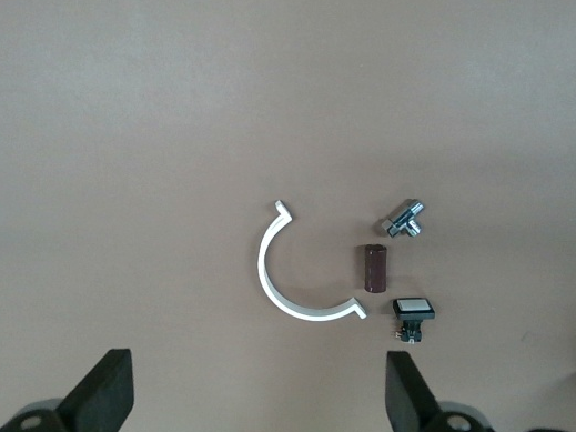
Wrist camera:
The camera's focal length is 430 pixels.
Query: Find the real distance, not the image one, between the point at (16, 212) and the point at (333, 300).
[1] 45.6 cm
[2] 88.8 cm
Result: [1]
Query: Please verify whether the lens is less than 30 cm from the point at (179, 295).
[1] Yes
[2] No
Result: [2]
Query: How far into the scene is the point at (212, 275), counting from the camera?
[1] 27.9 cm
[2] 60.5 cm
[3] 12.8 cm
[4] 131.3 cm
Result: [2]
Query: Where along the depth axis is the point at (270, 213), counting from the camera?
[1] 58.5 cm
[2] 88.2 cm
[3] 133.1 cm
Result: [1]
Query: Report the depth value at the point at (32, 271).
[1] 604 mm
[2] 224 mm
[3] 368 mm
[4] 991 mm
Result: [1]
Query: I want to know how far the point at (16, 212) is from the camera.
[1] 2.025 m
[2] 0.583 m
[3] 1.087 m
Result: [2]
